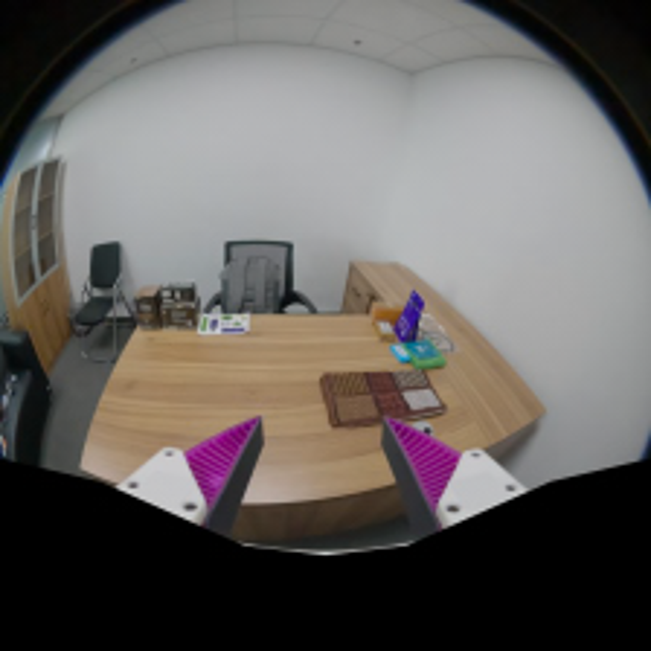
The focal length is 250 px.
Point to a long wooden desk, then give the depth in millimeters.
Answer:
[248, 393], 656 millimeters

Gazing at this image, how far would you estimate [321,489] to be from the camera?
1.503ft

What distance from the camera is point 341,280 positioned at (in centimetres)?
221.7

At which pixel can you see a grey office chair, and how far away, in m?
(289, 260), 1.477 m

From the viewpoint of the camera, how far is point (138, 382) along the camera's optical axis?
58.5 cm

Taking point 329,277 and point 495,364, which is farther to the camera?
point 329,277

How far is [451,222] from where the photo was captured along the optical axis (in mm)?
1350

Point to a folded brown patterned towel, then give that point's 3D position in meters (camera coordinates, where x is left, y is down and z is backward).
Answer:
(370, 399), at (-0.123, 0.206, -0.673)

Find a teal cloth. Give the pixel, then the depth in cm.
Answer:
(428, 356), 87.7 cm

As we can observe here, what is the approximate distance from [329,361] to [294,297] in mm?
767

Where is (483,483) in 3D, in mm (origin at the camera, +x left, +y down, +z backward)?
(-60, 60, -67)

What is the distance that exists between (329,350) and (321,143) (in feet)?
5.27

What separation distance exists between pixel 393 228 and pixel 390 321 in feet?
4.11

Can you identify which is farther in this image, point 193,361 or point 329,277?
point 329,277

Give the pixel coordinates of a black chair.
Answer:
[106,283]

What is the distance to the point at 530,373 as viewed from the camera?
0.86m

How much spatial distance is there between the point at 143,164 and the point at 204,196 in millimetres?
652

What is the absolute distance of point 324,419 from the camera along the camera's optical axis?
623 millimetres

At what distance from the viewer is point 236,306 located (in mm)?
1293

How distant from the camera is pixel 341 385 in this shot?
719 millimetres

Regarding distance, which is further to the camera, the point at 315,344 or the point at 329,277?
the point at 329,277

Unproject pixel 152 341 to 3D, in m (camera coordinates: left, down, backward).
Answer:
(0.613, 0.059, -0.746)
